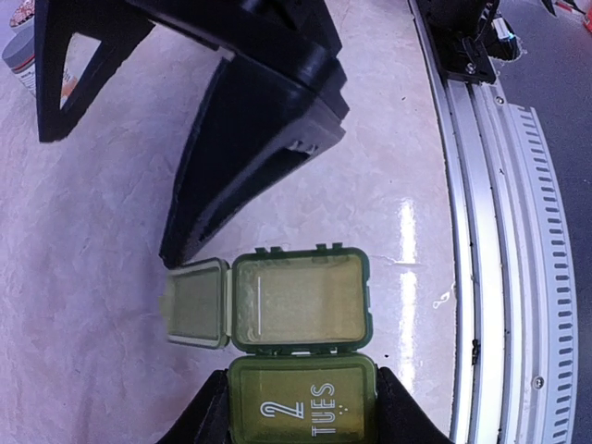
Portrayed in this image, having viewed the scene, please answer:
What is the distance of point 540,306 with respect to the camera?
0.215 meters

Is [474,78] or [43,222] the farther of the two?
[474,78]

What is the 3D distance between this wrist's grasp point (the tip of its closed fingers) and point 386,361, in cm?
14.1

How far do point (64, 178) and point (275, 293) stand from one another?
303mm

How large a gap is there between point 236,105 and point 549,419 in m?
0.316

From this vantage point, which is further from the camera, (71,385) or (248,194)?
(71,385)

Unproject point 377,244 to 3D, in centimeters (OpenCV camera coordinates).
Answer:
(6.1, 1.7, 24.2)

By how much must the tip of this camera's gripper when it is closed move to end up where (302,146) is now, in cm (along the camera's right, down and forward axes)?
(0.1, -7.5, 0.7)

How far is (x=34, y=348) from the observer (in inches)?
8.45

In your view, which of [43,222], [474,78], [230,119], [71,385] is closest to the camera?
[230,119]

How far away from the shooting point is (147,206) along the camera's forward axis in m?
0.259

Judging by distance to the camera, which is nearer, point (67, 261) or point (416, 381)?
point (416, 381)

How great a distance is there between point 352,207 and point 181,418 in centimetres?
20.9

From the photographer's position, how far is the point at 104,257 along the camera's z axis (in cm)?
24.4

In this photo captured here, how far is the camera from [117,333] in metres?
0.222

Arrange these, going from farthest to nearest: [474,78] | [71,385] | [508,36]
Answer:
[508,36] > [474,78] > [71,385]

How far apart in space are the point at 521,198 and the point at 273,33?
0.280 meters

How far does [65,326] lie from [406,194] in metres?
0.311

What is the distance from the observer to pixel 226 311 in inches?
3.54

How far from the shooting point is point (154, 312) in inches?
8.97

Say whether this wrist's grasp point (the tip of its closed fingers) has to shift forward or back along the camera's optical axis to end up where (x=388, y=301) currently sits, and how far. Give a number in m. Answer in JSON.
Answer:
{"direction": "forward", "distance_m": 0.133}

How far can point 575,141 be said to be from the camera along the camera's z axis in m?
0.272

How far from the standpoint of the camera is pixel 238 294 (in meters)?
0.091

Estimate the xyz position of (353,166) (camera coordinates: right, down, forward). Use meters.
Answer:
(0.047, -0.046, 0.265)

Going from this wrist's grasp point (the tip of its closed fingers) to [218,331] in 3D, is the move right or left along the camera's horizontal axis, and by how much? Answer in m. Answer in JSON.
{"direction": "left", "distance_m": 0.024}

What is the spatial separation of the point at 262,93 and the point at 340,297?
2.20 inches

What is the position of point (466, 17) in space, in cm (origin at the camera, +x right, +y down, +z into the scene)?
(19.3, -23.4, 28.7)
